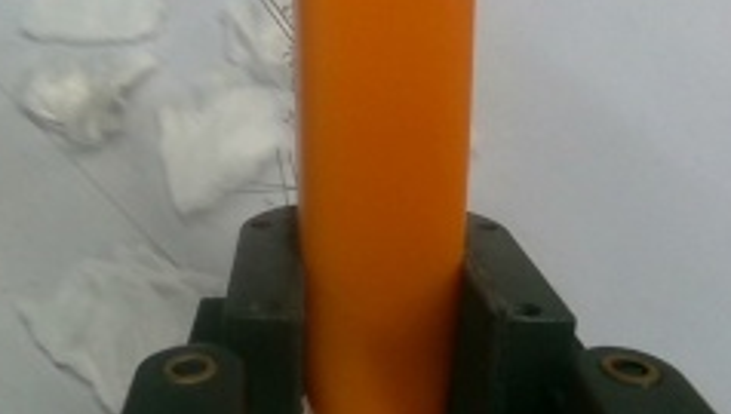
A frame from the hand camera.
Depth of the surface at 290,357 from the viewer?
76mm.
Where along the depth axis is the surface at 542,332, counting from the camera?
76mm.
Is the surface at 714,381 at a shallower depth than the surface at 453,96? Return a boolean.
false
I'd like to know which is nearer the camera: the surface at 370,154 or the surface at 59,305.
The surface at 370,154 is closest.
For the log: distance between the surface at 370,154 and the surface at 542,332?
Roughly 29mm in a straight line.
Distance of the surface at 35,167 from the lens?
Looks like 228mm.
